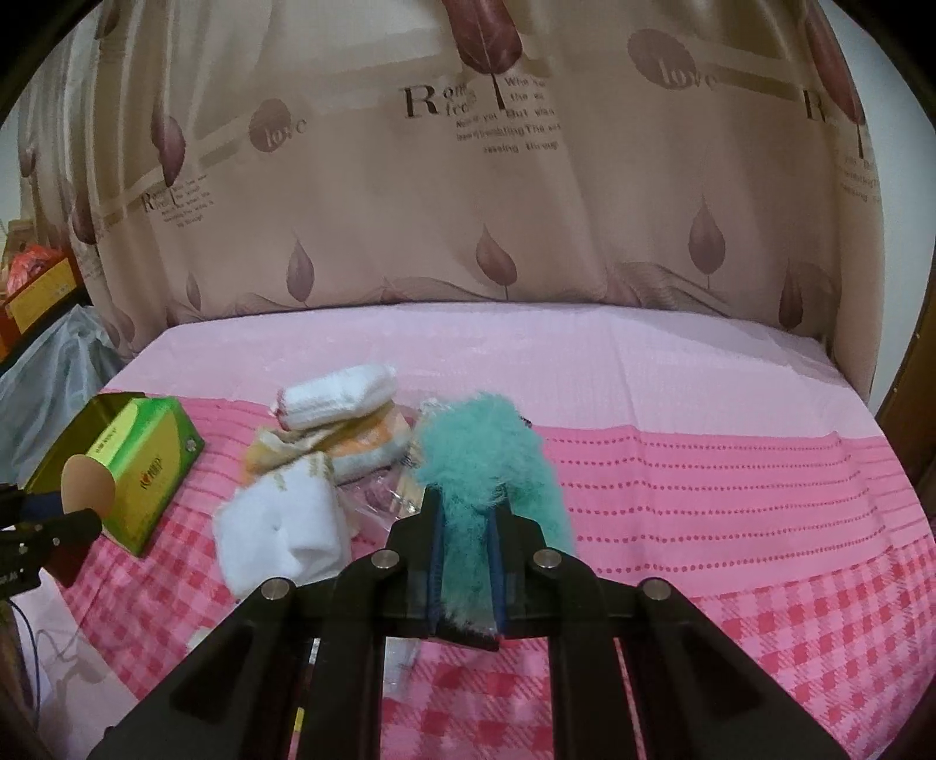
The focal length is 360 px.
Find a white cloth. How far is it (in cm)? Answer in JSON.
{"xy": [355, 391], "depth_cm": 20.8}
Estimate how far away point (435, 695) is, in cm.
12.4
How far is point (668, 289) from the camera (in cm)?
37.5
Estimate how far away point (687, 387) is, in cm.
28.2
